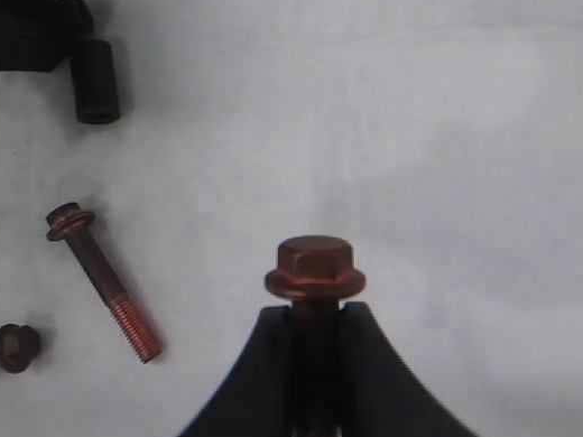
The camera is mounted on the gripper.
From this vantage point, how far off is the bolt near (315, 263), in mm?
102 millimeters
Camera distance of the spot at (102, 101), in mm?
227 millimeters
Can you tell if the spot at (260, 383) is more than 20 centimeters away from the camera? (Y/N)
N
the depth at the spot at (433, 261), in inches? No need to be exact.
8 inches
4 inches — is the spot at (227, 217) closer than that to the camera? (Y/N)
N
